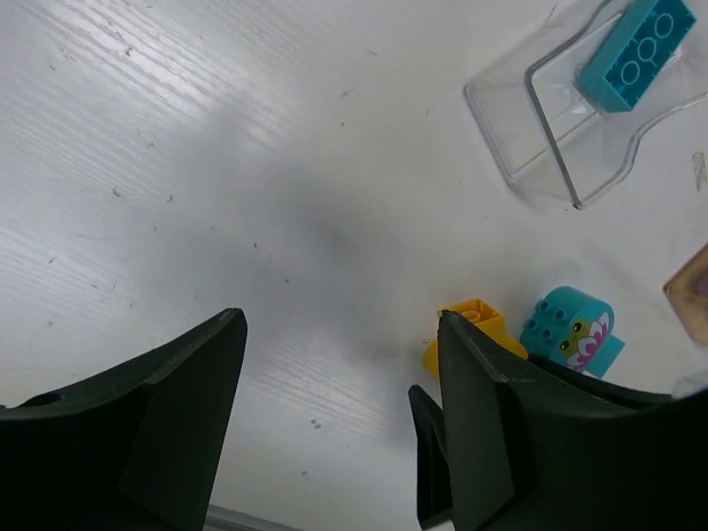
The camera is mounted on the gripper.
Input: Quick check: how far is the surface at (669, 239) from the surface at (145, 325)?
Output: around 0.380 metres
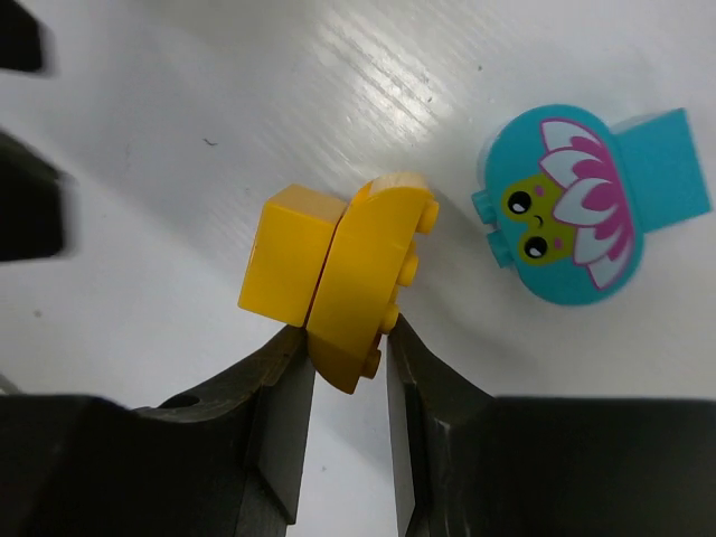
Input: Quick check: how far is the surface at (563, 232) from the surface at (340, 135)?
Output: around 0.087 metres
